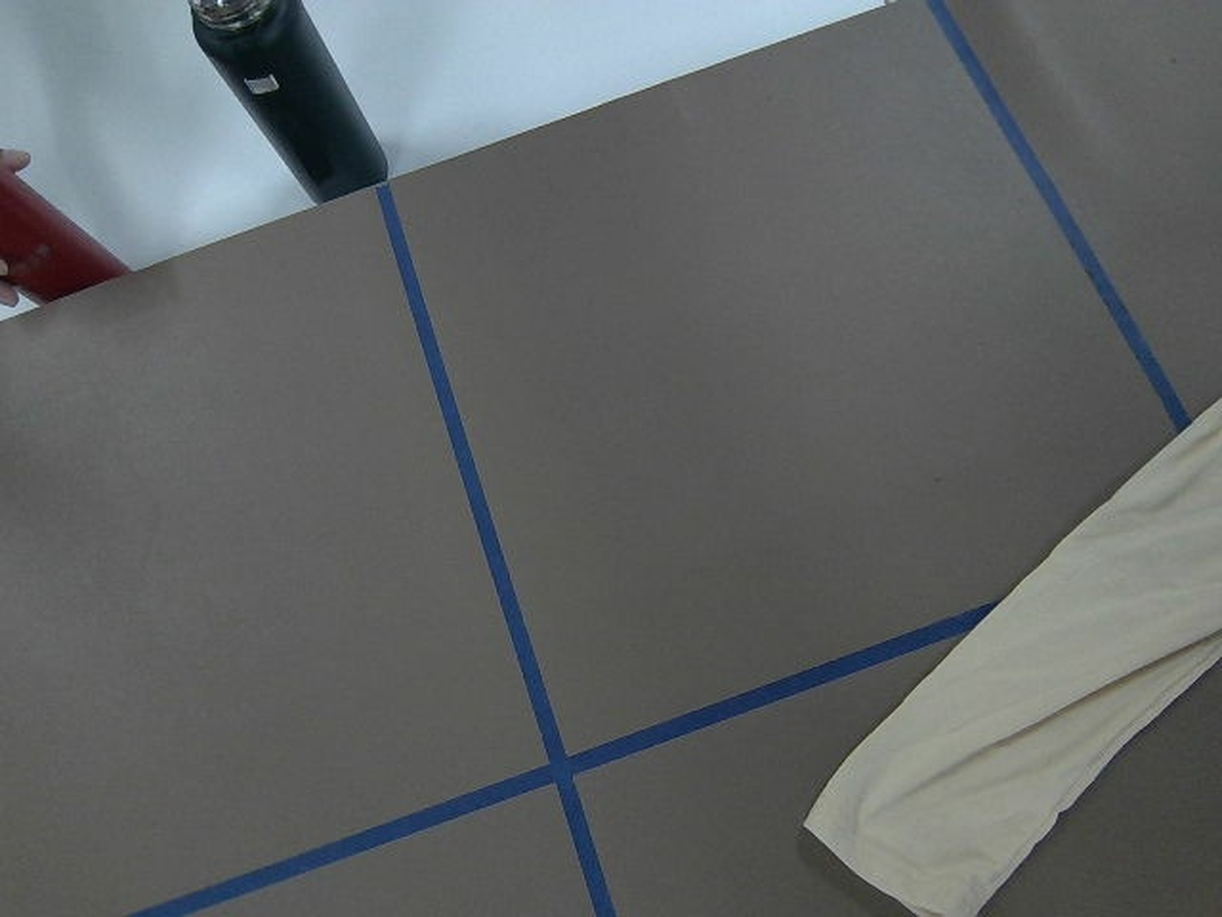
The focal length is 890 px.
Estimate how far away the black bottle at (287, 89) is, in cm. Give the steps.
True span ≈ 6.8 cm
Edges: (248, 111), (336, 63)
Span in the image = √((336 - 248)² + (111 - 63)²) = 100 px
Distance = focal length × true span / span in the image = 890 × 6.8 / 100 = 60.5 cm
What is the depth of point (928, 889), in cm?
44.7
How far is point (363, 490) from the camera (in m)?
0.543
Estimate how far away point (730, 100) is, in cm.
59.8
